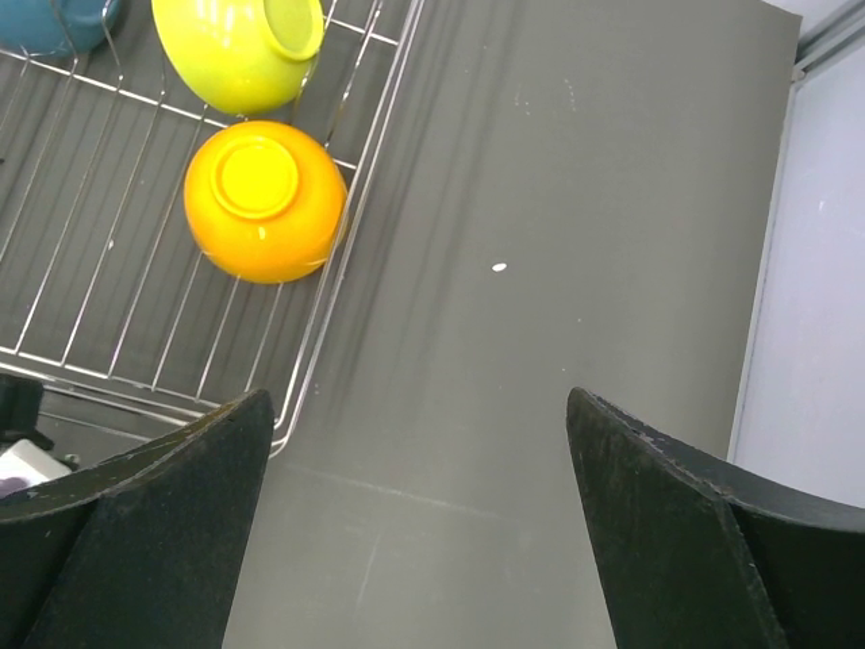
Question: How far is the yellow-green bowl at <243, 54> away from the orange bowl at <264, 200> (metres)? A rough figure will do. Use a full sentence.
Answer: Taking depth into account, the yellow-green bowl at <243, 54> and the orange bowl at <264, 200> are 0.09 metres apart.

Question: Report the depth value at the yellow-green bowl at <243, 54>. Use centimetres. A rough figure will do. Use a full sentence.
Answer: Seen from the camera, the yellow-green bowl at <243, 54> lies at a depth of 32 centimetres.

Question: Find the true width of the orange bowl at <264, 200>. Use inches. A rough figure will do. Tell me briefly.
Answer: The orange bowl at <264, 200> measures 4 inches across.

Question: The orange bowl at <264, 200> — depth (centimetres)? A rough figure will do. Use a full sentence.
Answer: Along the camera's viewing axis, the orange bowl at <264, 200> is 32 centimetres out.

